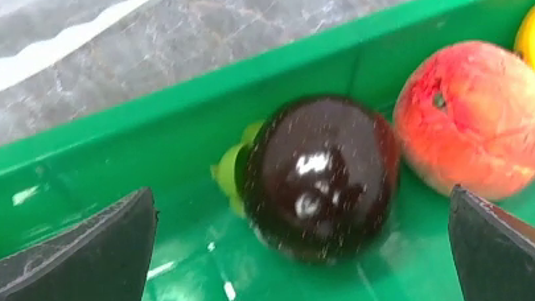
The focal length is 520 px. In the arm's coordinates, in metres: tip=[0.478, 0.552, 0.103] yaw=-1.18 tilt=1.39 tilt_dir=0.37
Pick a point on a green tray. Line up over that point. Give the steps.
Green tray: pixel (223, 299)
Spot straight below the gripper: (291, 240)
Offset right in the picture ≈ -0.023 m
Offset up in the picture ≈ -0.009 m
Picture right, in the arm's axes = (cos(yaw), sin(yaw)) = (cos(-1.18), sin(-1.18)) = (0.381, -0.925)
Picture up, in the arm's axes = (-sin(yaw), cos(yaw)) = (0.925, 0.381)
Move = offset right * picture right + offset up * picture up = -0.023 * (0.381, -0.925) + (-0.009) * (0.925, 0.381) = (-0.017, 0.018) m
Target = tip + move = (0.478, 0.552) + (-0.017, 0.018) = (0.461, 0.570) m
Distance to move = sqrt((-0.017)^2 + 0.018^2) = 0.025 m
Lined up to begin with (within 0.02 m)? 0.025 >= 0.02, so no
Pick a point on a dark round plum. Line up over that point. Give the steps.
Dark round plum: pixel (320, 173)
Spot straight below the gripper: (291, 240)
Offset right in the picture ≈ 0.008 m
Offset up in the picture ≈ 0.018 m
Picture right, in the arm's axes = (cos(yaw), sin(yaw)) = (cos(-1.18), sin(-1.18)) = (0.381, -0.925)
Picture up, in the arm's axes = (-sin(yaw), cos(yaw)) = (0.925, 0.381)
Move = offset right * picture right + offset up * picture up = 0.008 * (0.381, -0.925) + 0.018 * (0.925, 0.381) = (0.020, -0.001) m
Target = tip + move = (0.478, 0.552) + (0.020, -0.001) = (0.498, 0.551) m
Distance to move = sqrt(0.020^2 + (-0.001)^2) = 0.02002 m
Lined up to begin with (within 0.02 m)? 0.02002 >= 0.02, so no
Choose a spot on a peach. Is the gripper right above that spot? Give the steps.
Peach: pixel (473, 116)
Spot straight below the gripper: (291, 240)
Offset right in the picture ≈ 0.066 m
Offset up in the picture ≈ 0.045 m
Picture right, in the arm's axes = (cos(yaw), sin(yaw)) = (cos(-1.18), sin(-1.18)) = (0.381, -0.925)
Picture up, in the arm's axes = (-sin(yaw), cos(yaw)) = (0.925, 0.381)
Move = offset right * picture right + offset up * picture up = 0.066 * (0.381, -0.925) + 0.045 * (0.925, 0.381) = (0.067, -0.044) m
Target = tip + move = (0.478, 0.552) + (0.067, -0.044) = (0.545, 0.508) m
Distance to move = sqrt(0.067^2 + (-0.044)^2) = 0.080 m
Lined up (within 0.02 m)? 0.080 >= 0.02, so no
